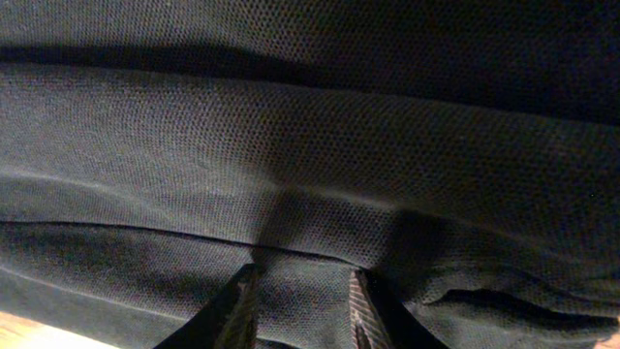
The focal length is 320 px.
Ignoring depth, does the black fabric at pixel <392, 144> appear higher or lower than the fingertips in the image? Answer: Higher
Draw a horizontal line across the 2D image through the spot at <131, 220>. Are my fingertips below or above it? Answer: Below
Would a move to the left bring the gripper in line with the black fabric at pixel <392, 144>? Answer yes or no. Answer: No
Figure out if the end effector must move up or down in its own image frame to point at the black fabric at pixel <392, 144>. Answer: Up
